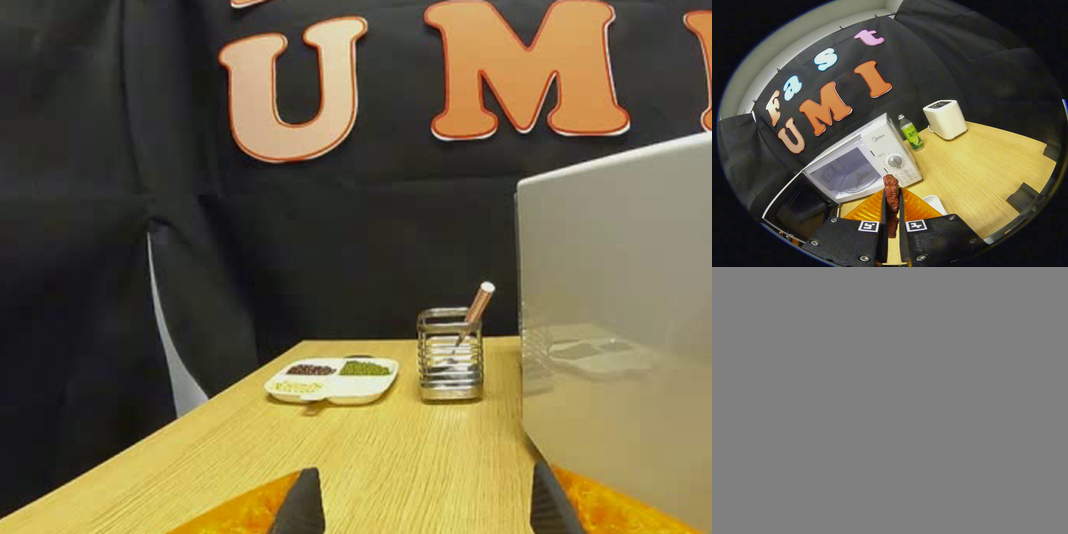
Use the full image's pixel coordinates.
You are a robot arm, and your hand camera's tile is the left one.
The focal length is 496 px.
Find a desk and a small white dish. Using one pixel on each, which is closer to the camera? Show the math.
Desk: pixel (417, 475), depth: about 39.6 cm
Small white dish: pixel (333, 378), depth: about 64.6 cm
Depths: 39.6 < 64.6
Closer to the camera: desk
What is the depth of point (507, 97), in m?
0.84
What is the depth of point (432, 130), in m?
0.87
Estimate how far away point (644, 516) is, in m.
0.11
